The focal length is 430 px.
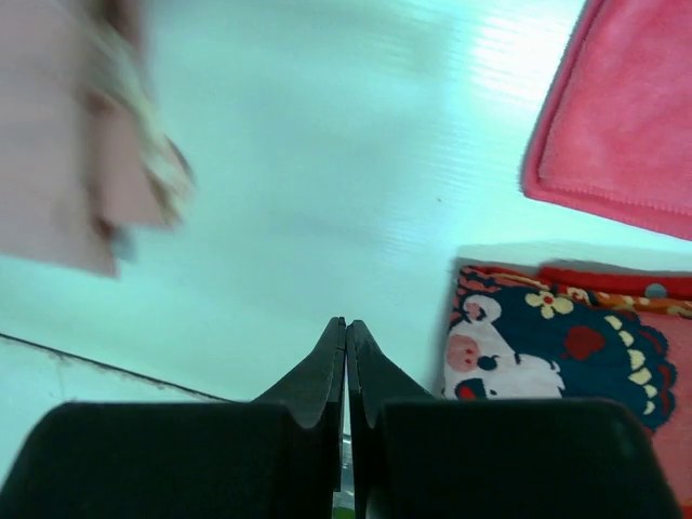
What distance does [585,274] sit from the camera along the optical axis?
26.5 cm

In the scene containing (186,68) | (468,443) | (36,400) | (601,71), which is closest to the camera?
(468,443)

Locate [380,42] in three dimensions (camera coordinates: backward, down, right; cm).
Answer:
(-24.5, -12.9, 1.5)

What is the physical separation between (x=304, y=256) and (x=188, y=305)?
0.12 meters

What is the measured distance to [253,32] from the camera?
10.02 inches

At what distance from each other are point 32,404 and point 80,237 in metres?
0.23

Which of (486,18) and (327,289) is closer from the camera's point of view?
(486,18)

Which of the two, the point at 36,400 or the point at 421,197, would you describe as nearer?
the point at 421,197

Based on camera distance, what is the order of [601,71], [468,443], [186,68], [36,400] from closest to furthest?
[468,443] < [601,71] < [186,68] < [36,400]

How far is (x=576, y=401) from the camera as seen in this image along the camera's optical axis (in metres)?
0.03

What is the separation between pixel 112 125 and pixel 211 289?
0.14m

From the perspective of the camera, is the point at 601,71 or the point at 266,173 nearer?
the point at 601,71

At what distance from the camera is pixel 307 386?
86mm

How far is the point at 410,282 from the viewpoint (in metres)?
0.31

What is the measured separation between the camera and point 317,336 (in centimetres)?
34.8

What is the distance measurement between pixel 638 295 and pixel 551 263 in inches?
2.12

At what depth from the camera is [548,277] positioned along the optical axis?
277mm

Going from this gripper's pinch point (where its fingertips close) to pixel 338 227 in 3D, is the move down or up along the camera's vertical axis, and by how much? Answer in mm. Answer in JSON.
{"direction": "up", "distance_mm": 48}

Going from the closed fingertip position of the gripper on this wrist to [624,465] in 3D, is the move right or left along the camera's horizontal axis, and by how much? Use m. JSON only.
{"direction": "right", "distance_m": 0.023}

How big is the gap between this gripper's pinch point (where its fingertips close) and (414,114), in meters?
0.16

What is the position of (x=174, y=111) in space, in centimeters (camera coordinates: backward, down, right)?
(-28.5, -10.3, -12.1)

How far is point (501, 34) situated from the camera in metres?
0.23

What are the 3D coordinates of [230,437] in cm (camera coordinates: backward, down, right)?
(-3.2, 1.3, -0.9)

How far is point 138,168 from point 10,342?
258mm

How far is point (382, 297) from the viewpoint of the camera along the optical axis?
1.052ft

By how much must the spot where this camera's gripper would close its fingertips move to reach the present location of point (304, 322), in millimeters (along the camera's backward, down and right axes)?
(-195, 25, -37)

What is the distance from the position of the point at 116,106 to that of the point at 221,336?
0.637 ft
